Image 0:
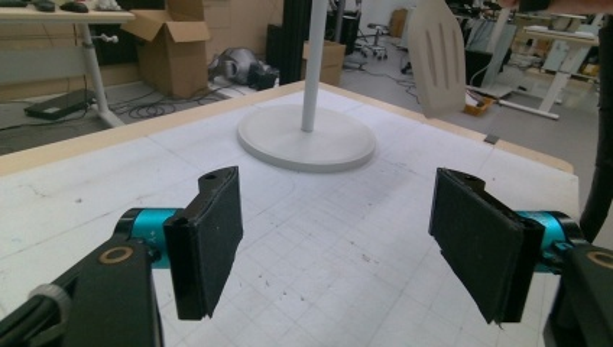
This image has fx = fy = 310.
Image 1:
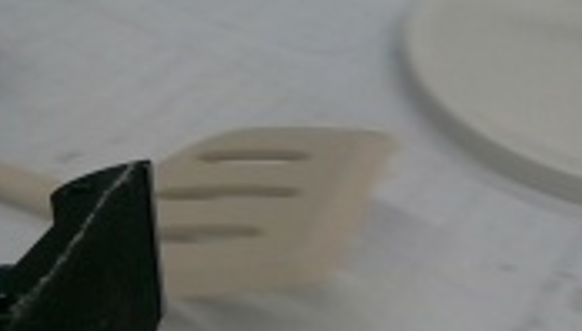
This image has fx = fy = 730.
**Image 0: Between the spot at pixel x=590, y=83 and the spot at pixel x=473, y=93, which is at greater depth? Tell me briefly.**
That's the spot at pixel x=590, y=83.

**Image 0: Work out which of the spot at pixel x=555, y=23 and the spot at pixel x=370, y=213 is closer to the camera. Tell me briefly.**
the spot at pixel x=370, y=213

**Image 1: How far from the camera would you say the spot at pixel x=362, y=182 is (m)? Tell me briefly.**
Around 0.22 metres.

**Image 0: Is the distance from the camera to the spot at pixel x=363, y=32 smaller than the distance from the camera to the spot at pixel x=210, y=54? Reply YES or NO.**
NO

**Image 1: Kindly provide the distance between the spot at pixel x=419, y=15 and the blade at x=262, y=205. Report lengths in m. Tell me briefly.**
Somewhere around 0.16 metres.

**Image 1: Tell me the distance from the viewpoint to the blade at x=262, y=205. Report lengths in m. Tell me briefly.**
I'd say 0.22 metres.

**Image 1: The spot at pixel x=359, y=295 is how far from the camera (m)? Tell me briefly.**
I'd say 0.23 metres.

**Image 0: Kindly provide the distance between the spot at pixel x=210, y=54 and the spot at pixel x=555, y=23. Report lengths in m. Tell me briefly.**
Best guess: 3.22 metres.

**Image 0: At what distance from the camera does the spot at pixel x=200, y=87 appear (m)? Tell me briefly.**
About 2.39 metres from the camera.

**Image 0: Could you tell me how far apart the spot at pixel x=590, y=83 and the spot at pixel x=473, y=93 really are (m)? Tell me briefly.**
It comes to 2.27 metres.

